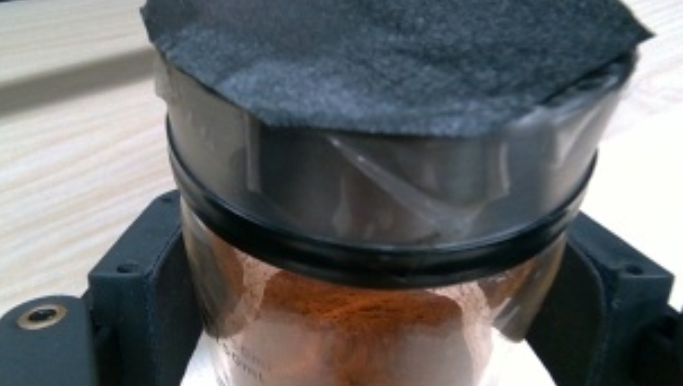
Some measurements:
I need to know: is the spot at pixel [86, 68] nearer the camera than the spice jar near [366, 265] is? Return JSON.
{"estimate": false}
